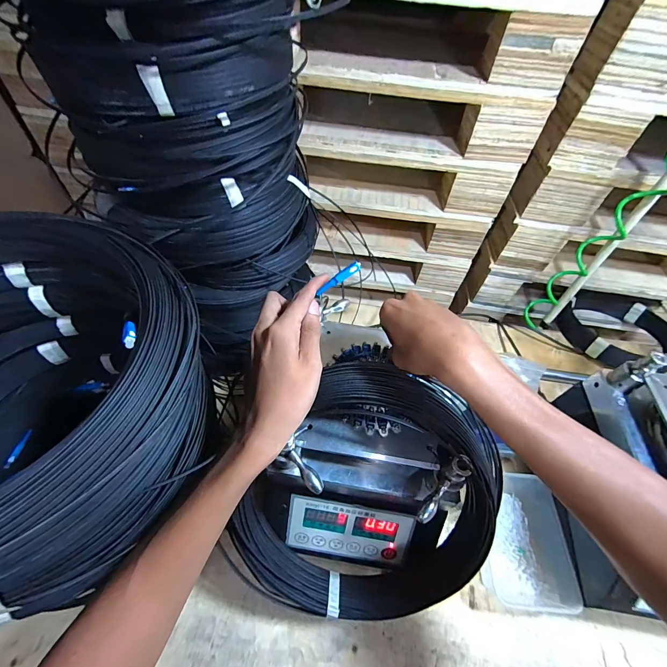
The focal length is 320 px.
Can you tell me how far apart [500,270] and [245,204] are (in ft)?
2.12

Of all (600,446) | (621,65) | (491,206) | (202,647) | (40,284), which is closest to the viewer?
(600,446)

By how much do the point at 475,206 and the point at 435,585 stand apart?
69.3cm

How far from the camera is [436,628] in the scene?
0.46m

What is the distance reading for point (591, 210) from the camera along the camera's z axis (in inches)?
26.47

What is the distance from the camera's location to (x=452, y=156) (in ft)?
2.12

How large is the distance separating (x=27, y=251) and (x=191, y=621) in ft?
1.68

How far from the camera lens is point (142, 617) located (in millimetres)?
240

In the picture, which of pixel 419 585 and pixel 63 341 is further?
pixel 63 341

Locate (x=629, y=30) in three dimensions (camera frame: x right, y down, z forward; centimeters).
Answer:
(43.1, -44.1, 47.2)

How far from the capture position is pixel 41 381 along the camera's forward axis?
1.446ft

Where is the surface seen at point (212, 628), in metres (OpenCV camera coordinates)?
(-0.167, 0.408, 0.447)

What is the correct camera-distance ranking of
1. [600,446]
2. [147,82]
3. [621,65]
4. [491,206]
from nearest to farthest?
[600,446] < [147,82] < [621,65] < [491,206]

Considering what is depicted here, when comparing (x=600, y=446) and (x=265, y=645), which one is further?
(x=265, y=645)

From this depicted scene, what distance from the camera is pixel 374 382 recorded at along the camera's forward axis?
13.02 inches

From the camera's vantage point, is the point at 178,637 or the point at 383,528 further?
the point at 178,637

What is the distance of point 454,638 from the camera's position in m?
0.46

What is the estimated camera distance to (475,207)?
0.72 meters

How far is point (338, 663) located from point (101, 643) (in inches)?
13.84

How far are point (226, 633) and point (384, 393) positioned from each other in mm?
420

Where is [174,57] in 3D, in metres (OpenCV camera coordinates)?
(-0.156, -0.272, 0.319)

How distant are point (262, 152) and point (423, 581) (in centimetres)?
56.6

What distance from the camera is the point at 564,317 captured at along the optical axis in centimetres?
81.1
